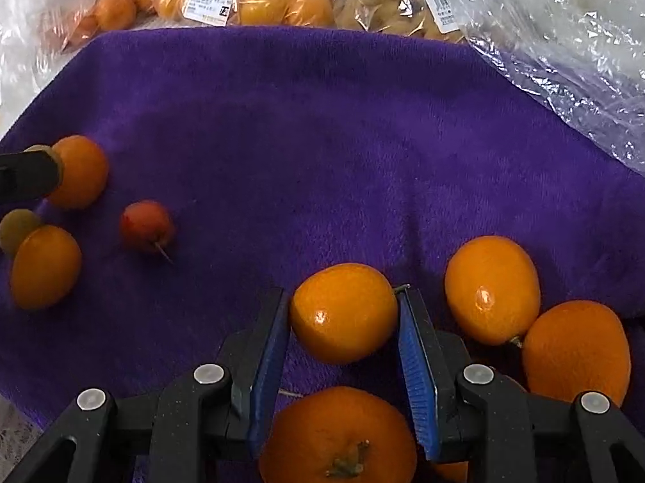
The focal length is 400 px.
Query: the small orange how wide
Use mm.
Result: 31
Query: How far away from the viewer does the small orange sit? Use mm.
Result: 106
